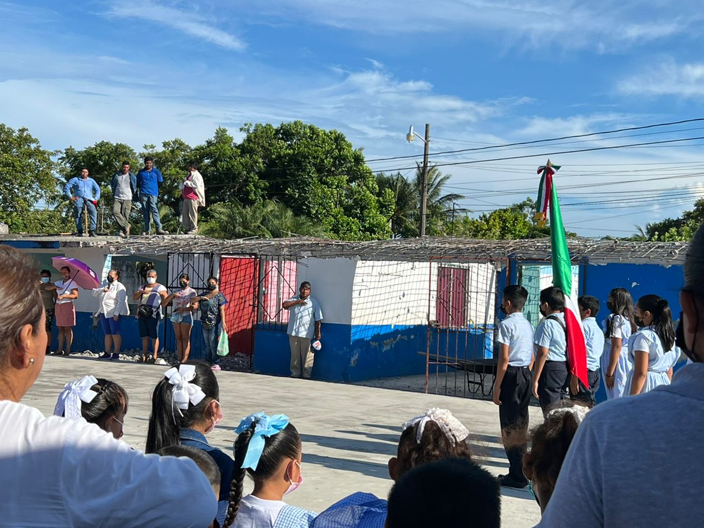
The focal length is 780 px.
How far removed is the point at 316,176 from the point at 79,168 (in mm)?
11729

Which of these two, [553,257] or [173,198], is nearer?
[553,257]

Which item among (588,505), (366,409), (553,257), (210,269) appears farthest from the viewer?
(210,269)

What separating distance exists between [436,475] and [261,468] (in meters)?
1.32

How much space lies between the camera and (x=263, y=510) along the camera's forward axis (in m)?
2.84

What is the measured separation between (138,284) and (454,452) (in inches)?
710

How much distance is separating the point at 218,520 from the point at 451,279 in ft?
47.6

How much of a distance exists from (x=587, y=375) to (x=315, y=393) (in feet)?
21.0

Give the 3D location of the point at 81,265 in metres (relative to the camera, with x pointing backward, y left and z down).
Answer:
(-17.58, 6.13, 0.03)

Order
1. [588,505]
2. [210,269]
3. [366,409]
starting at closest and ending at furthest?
[588,505] < [366,409] < [210,269]

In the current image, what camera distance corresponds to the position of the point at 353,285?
1451 cm

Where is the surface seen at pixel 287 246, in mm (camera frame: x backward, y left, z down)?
(-15908, 1325, -352)

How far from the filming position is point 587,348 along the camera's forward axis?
727cm

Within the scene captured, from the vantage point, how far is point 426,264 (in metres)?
16.4

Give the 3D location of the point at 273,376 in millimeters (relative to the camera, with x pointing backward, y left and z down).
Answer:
(-14965, 1516, 2163)

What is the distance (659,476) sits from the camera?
126 centimetres

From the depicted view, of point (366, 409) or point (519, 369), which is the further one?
point (366, 409)

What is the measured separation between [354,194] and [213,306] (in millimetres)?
17842

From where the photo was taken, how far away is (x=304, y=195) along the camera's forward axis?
3174cm

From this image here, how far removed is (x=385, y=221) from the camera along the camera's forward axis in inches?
1303

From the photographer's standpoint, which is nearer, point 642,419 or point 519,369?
point 642,419

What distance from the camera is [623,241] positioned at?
15085 millimetres

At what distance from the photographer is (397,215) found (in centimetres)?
3609
